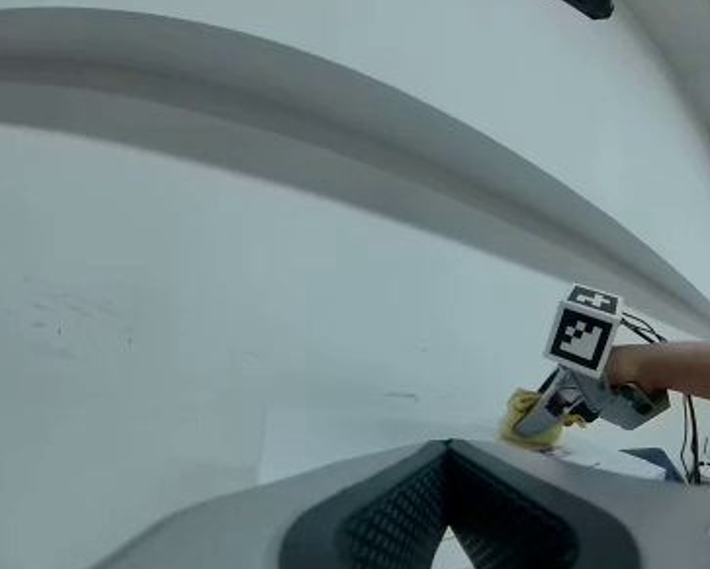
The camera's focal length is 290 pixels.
I'd like to know the distance between the cloth seen at [519, 415] and the point at [423, 49]. [cm]
(Use 'not visible' if it's out of view.)
Answer:
62
